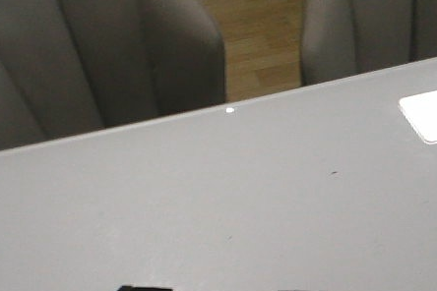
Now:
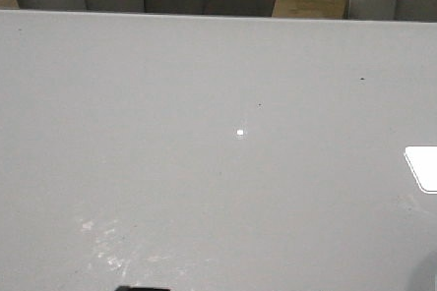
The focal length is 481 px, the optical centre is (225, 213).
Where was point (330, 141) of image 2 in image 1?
[317, 277]
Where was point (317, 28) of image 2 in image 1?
[283, 110]
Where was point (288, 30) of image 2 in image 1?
[253, 121]
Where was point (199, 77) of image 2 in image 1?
[166, 212]
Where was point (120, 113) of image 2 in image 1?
[89, 286]
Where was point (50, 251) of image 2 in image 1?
out of view
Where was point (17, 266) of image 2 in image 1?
out of view
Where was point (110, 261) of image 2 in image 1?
out of view
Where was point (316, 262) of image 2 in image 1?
out of view
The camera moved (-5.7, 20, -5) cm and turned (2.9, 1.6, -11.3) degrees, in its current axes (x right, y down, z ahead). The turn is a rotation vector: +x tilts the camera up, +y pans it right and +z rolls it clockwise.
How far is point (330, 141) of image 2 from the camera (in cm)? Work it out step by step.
Same point in image 1: (317, 277)
Lens distortion: small
With the camera's turn undone = (317, 277) rotated by (-2.9, -1.6, 11.3) degrees = (287, 317)
Disparity in y = 317 - 141 = 176 px
Pixels from centre = 317 - 213 = 104 px
Depth = (focal length * move down - pixels from centre * move ahead) / disparity = (481 * 20 - 104 * (-5)) / 176 = (9620 - (-520)) / 176 = 10140 / 176 = 57.6 cm
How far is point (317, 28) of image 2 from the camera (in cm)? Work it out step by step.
Same point in image 1: (283, 110)
Lens distortion: small
With the camera's turn undone = (283, 110) rotated by (-2.9, -1.6, 11.3) degrees = (285, 147)
Disparity in y = 147 - 28 = 119 px
Pixels from centre = 147 - 213 = -66 px
Depth = (focal length * move down - pixels from centre * move ahead) / disparity = (481 * 20 - (-66) * (-5)) / 119 = (9620 - 330) / 119 = 9290 / 119 = 78.1 cm
